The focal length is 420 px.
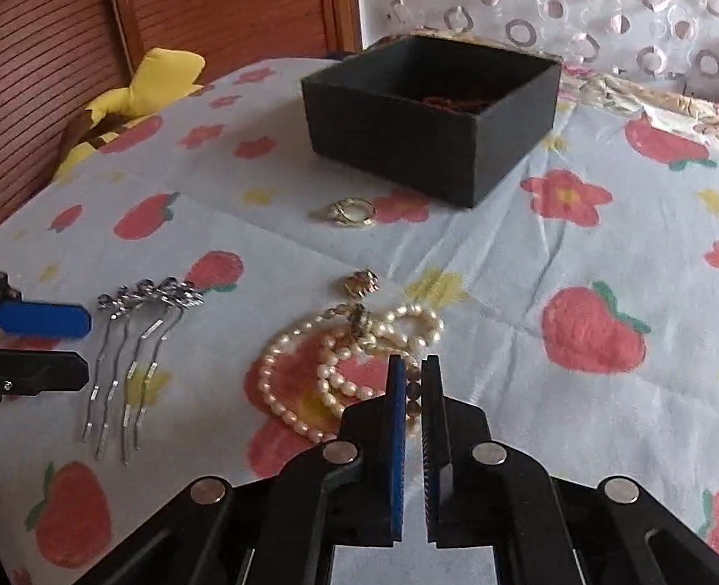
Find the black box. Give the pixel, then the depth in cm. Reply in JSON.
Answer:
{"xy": [429, 124], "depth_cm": 20.0}

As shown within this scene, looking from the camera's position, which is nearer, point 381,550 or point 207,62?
point 381,550

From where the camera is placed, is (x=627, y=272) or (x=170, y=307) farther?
(x=170, y=307)

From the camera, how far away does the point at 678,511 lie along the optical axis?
0.332 feet

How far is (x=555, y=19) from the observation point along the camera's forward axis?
1.51 meters

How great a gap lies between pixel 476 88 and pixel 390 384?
0.872 feet

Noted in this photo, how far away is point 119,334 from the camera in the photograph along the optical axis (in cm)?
19.5

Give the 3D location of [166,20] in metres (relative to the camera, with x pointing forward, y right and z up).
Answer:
(0.744, -0.465, 0.598)

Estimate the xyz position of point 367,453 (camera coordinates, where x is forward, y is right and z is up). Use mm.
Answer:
(85, 1, -34)

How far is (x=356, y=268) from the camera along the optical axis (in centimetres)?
20.4

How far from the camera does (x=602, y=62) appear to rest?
1.52 metres

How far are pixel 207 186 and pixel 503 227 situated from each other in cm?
19.9

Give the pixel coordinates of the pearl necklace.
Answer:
(340,378)

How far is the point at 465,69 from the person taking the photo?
0.28 metres

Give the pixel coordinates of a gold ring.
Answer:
(352, 212)

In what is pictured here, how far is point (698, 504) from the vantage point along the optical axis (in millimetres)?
100

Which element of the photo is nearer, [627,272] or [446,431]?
[446,431]

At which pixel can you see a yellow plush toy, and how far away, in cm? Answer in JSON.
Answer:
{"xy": [141, 96], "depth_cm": 61.9}

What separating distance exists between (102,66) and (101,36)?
2.73 inches

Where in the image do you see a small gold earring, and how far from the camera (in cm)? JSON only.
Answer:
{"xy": [362, 282], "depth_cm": 19.4}

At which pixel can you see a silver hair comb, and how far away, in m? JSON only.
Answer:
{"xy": [141, 344], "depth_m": 0.188}

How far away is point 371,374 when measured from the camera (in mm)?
163

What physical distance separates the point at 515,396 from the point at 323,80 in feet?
0.74
